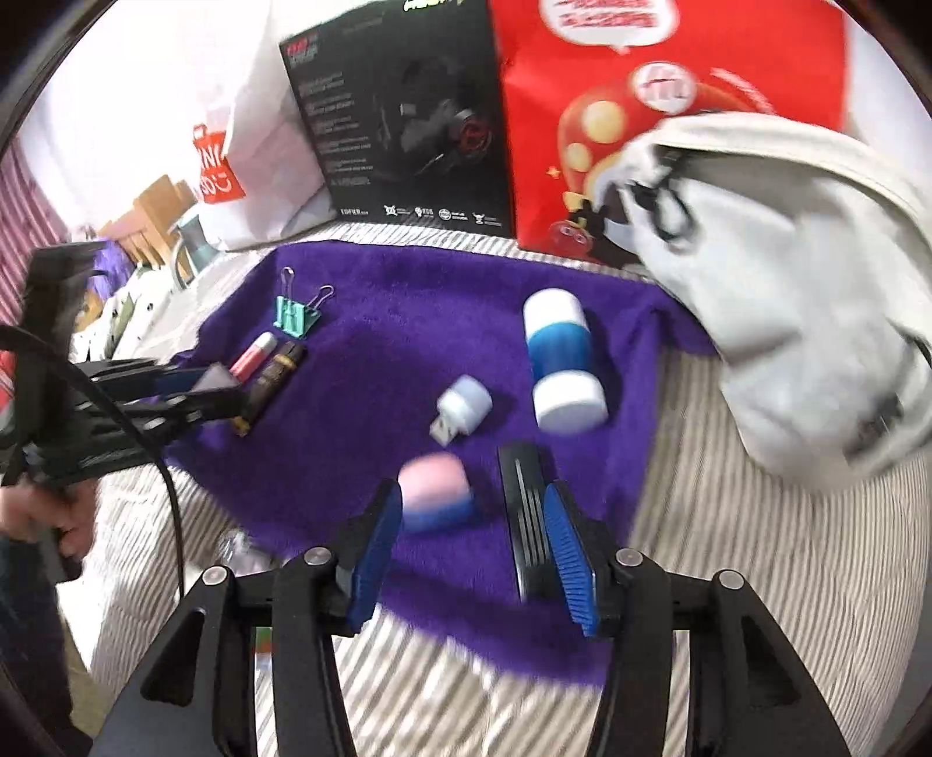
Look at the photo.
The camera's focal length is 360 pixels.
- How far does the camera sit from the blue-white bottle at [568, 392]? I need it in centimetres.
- 16.2 cm.
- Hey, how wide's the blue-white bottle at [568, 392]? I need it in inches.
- 1.3 in.
